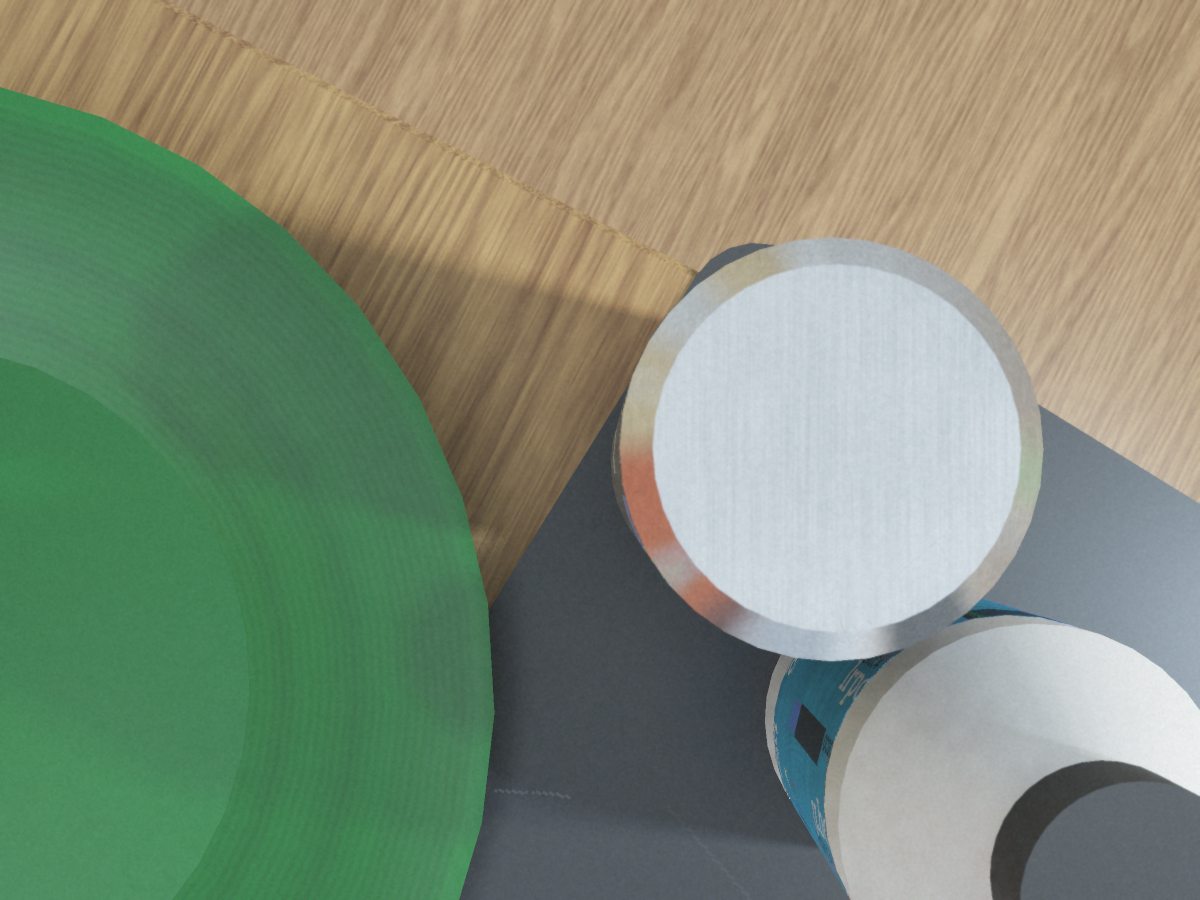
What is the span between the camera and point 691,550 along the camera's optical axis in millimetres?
169

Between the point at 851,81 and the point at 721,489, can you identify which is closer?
the point at 721,489

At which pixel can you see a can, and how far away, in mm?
(829, 449), 170 mm

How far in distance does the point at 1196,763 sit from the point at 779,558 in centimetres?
7.5

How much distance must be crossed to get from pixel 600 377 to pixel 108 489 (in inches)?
4.30

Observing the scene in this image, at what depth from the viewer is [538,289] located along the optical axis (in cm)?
30.6

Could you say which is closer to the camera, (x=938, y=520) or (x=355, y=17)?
(x=938, y=520)

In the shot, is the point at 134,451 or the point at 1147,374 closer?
the point at 134,451

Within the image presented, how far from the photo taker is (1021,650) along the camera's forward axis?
0.205 metres

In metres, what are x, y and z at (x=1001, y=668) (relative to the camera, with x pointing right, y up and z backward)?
(0.059, -0.032, -0.203)

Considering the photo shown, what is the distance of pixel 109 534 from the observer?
11.82 inches

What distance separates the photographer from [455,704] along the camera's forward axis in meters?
0.284

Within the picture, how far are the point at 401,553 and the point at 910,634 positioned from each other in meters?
0.141

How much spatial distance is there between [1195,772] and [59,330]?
0.236m

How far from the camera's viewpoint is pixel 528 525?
0.999 feet

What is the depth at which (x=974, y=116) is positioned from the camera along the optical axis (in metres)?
0.919

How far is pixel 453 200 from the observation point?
12.05 inches

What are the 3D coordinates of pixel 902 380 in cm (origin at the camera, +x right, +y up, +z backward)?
(3.7, 0.9, -17.0)
